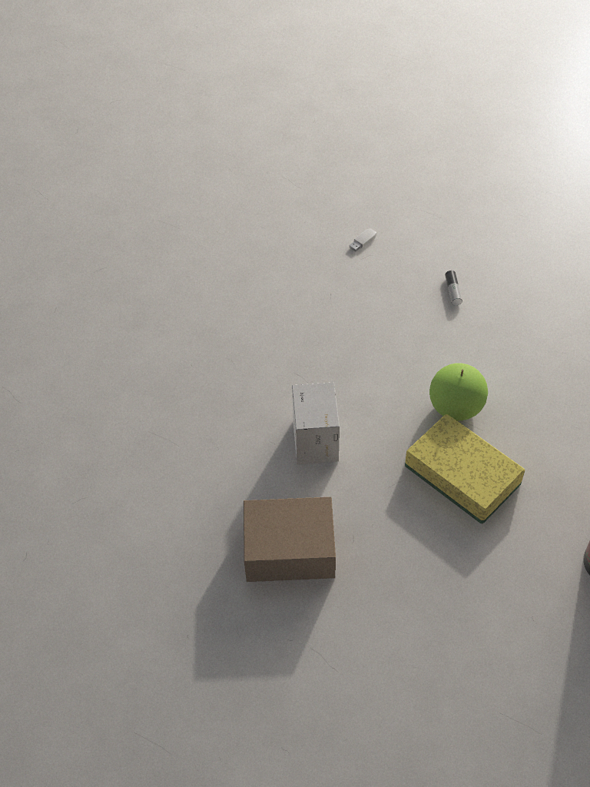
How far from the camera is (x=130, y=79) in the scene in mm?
1630

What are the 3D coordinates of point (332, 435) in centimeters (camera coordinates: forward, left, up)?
(114.8, -4.2, -4.7)

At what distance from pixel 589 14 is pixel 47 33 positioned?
2.960ft

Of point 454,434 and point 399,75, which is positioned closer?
point 454,434

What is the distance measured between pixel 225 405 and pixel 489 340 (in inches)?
13.52

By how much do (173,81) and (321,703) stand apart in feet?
3.361

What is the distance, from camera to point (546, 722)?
3.305 ft

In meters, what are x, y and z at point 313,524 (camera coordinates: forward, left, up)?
(1.090, -0.019, -0.139)

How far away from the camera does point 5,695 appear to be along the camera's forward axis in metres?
1.034

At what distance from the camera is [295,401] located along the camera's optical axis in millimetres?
1157

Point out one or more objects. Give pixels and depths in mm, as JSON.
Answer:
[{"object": "box", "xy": [289, 539], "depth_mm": 1080}, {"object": "sponge", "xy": [464, 468], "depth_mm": 1148}]

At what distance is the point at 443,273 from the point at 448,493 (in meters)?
0.349

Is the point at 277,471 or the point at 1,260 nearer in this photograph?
the point at 277,471

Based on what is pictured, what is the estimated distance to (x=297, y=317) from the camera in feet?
4.353

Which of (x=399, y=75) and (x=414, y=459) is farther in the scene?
(x=399, y=75)

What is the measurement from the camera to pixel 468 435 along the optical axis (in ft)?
3.854

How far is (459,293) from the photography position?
1.328 metres

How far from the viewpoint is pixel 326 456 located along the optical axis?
3.880 feet
